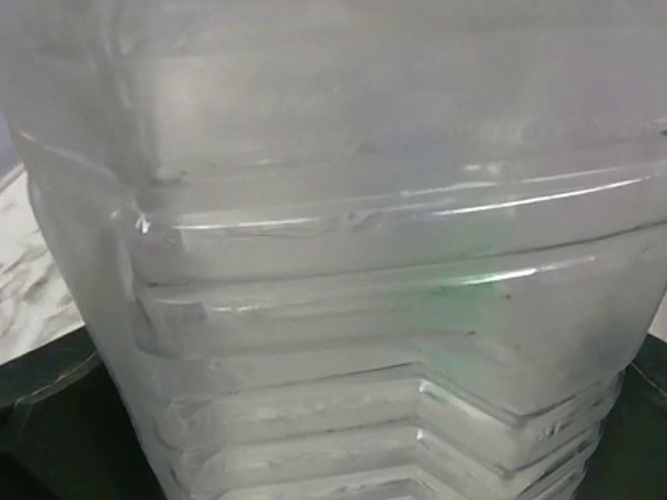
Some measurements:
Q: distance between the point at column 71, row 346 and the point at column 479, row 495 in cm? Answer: I'd say 6.7 cm.
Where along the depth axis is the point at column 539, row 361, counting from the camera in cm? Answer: 6.6 cm.
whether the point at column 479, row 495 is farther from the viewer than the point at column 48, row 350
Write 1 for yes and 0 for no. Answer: 0
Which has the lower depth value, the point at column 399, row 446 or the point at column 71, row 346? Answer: the point at column 399, row 446
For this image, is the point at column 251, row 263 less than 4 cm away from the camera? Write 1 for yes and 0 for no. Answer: 0
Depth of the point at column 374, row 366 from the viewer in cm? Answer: 6.7 cm from the camera.
